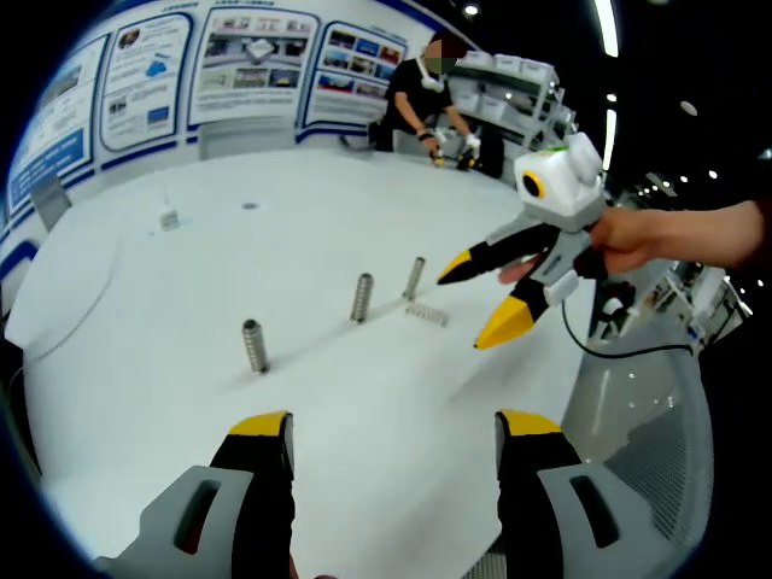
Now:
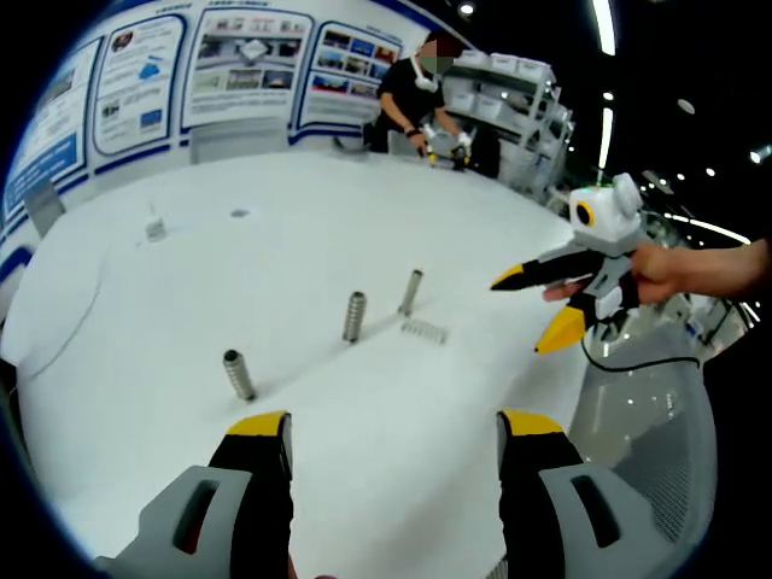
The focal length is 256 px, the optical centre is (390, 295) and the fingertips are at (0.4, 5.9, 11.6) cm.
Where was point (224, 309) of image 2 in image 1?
[237, 290]
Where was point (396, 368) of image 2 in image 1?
[400, 347]
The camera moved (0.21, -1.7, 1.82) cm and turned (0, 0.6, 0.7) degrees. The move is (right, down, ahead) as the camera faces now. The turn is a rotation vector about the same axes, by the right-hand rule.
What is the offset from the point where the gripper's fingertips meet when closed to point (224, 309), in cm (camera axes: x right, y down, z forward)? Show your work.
Same point in image 1: (237, 290)
Lens distortion: too large to triangulate
Depth by eye ≈ 23.6 cm
Right of the camera ≈ -17.9 cm
Down from the camera ≈ 1.5 cm
From the fingertips = (right, down, depth) − fingertips = (-17.9, 1.5, 23.6) − (0.4, 5.9, 11.6) = (-18.3, -4.4, 12.0) cm
Between the fingers? no
